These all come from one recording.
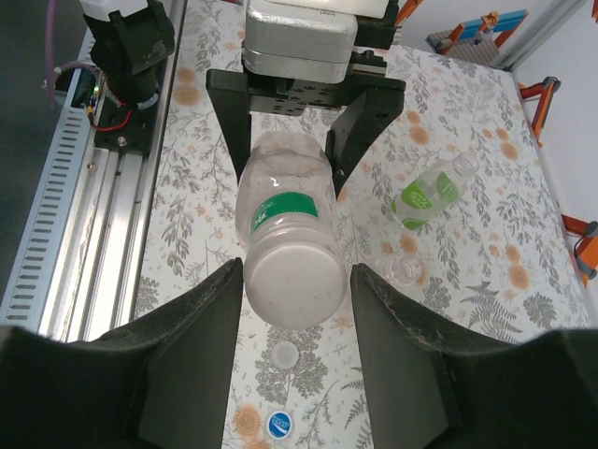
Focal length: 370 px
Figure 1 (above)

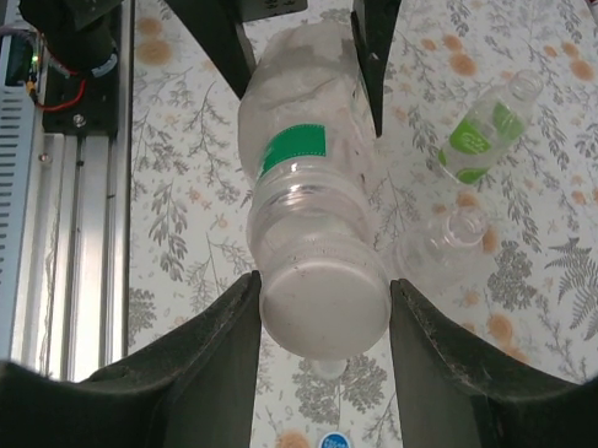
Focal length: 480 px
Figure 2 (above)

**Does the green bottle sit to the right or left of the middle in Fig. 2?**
right

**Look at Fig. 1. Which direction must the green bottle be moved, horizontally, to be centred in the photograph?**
left

